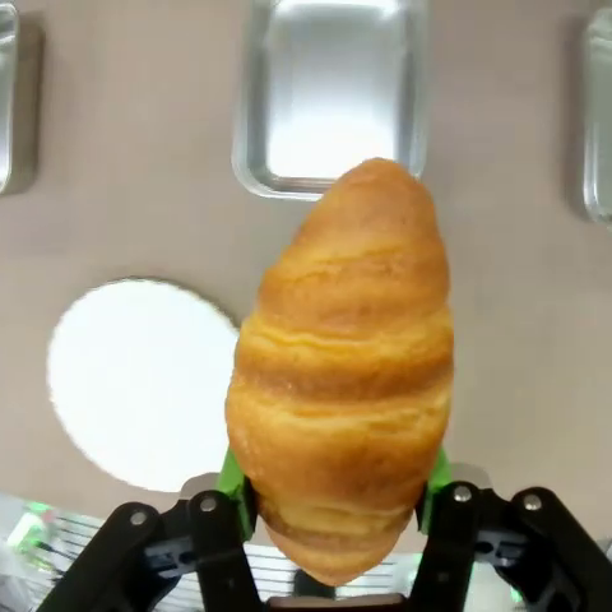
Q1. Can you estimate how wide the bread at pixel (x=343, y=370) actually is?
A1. 5.3 centimeters

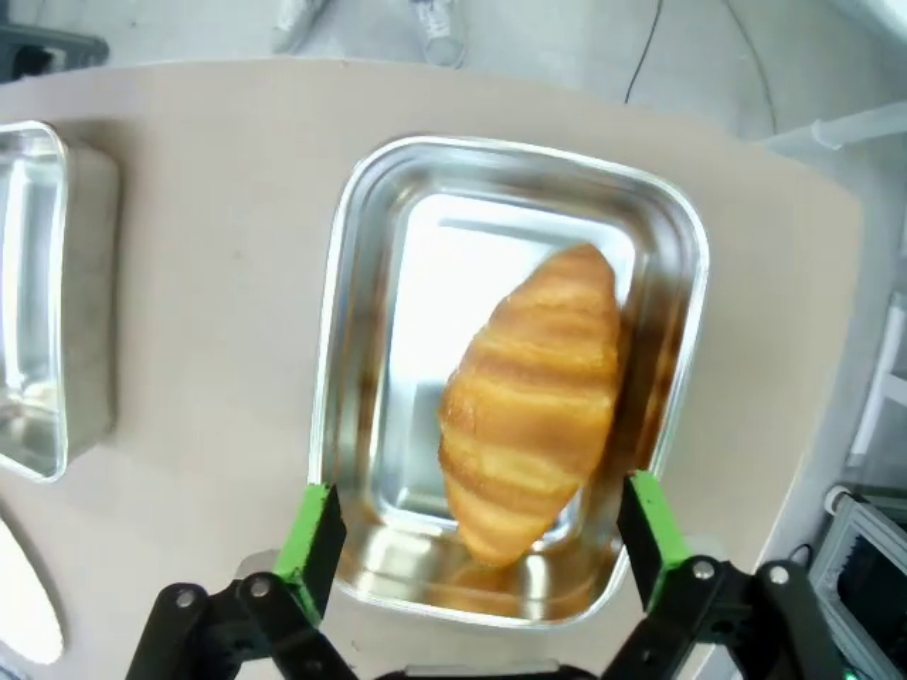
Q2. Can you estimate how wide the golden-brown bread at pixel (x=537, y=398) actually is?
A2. 6.6 centimeters

